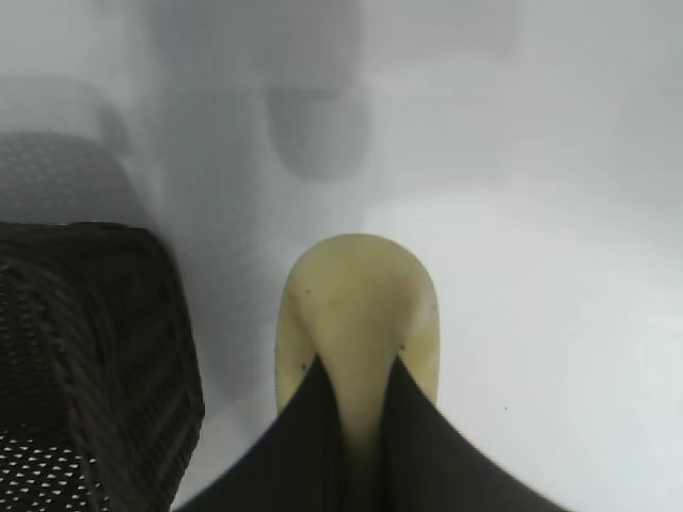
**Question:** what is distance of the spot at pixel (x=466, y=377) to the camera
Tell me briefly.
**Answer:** About 25.4 centimeters from the camera.

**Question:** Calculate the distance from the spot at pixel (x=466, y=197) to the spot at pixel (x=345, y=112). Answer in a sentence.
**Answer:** The distance is about 6.5 centimeters.

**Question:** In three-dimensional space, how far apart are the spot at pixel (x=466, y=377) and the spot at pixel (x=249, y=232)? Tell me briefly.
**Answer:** approx 12.4 centimeters

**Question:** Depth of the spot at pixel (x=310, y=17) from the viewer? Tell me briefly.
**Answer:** Around 23.7 centimeters.

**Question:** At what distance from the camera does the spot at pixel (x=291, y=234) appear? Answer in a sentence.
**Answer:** It's roughly 26.2 centimeters from the lens.

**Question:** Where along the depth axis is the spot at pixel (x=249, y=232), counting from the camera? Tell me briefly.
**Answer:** Close to 26.7 centimeters.

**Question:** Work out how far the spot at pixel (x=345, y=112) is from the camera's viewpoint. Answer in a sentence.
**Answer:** I'd say 24.2 centimeters.

